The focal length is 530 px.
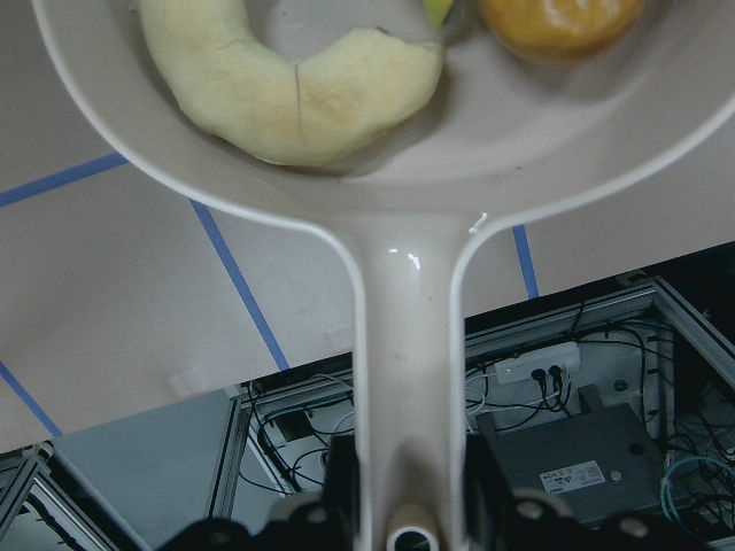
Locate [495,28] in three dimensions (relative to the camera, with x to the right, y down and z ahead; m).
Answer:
(0.044, -0.088, 0.187)

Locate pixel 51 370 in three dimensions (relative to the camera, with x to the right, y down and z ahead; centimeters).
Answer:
(-28.6, 8.4, 47.9)

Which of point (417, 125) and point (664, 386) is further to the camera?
point (664, 386)

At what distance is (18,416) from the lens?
0.502 meters

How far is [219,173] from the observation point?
17.3 cm

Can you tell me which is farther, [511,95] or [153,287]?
[153,287]

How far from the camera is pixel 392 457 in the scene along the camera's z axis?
0.139 m

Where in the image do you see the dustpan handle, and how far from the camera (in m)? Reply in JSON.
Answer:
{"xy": [408, 346], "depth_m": 0.145}

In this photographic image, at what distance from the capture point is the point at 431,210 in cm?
17.1

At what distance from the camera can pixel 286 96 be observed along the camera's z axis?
189mm

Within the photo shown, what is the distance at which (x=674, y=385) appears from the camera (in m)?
1.426

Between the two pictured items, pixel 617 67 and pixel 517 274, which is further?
pixel 517 274

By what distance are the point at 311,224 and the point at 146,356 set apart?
1.250 ft

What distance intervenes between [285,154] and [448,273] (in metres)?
0.080

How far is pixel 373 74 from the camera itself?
0.625ft

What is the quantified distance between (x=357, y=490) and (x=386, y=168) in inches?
4.46

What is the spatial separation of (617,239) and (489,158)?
304 millimetres

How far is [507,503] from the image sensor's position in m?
0.117
